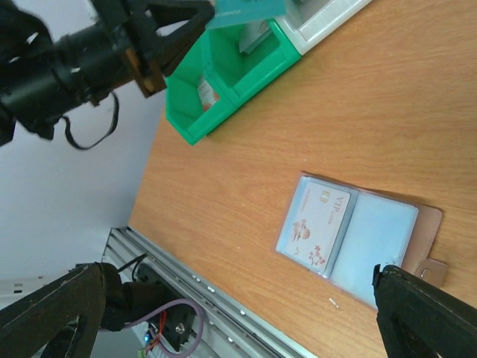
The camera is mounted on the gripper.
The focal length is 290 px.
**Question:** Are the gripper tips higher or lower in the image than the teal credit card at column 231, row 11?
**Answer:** lower

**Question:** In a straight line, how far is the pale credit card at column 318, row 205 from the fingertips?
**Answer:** 24.3 centimeters

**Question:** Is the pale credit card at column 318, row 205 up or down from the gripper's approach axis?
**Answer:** down

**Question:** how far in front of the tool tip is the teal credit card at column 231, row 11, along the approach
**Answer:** 26.2 centimeters

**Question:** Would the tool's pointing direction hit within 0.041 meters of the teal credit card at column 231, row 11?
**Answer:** no

